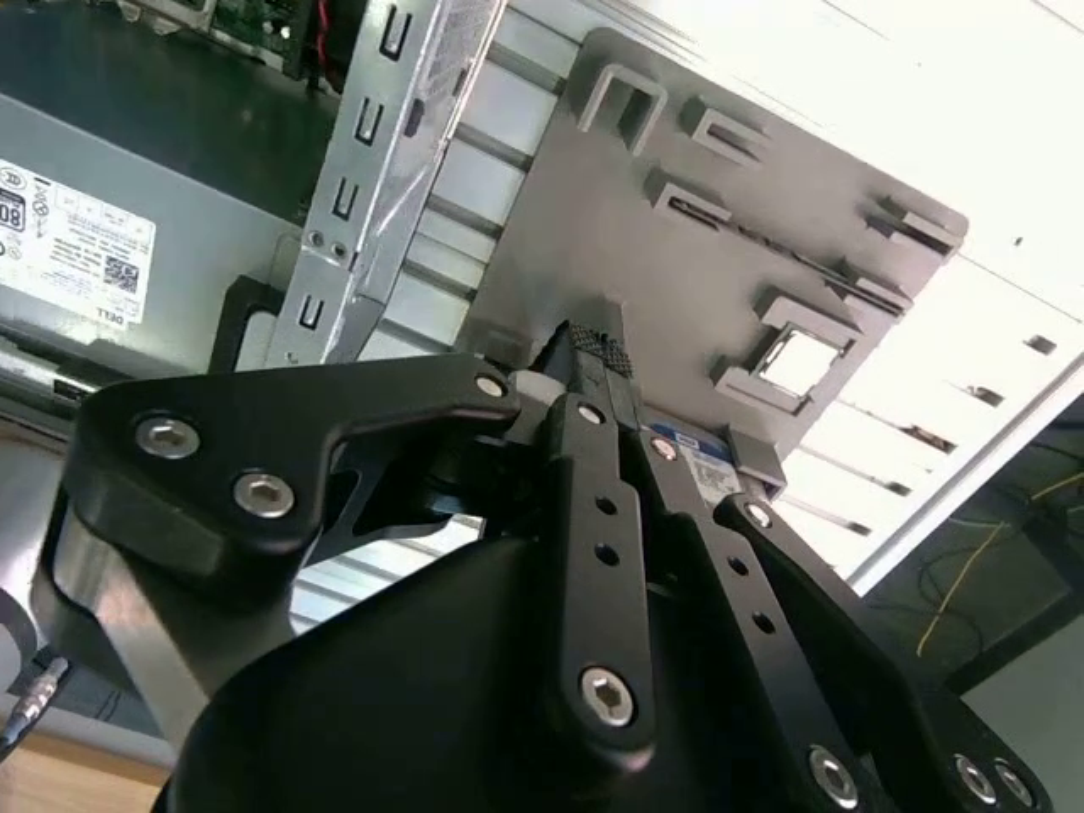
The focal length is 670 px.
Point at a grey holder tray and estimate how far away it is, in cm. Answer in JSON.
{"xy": [671, 202], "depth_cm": 32.2}
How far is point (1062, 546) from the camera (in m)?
1.383
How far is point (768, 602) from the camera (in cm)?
9.3
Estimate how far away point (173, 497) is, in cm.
6.8
